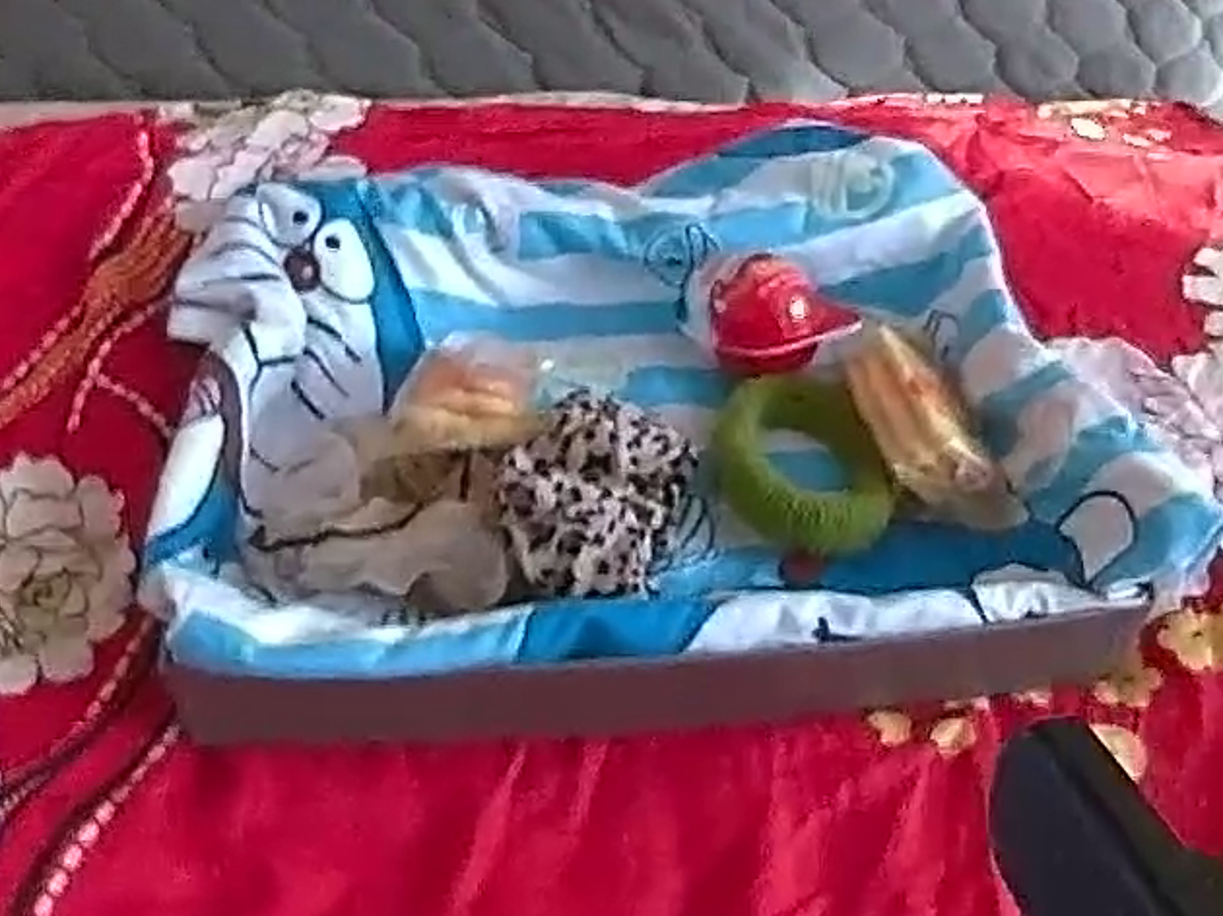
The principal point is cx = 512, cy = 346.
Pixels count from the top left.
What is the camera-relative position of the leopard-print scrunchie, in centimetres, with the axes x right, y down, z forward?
(2.6, 3.5, 34.2)

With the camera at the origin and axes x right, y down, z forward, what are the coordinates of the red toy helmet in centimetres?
(10.0, -2.4, 43.4)

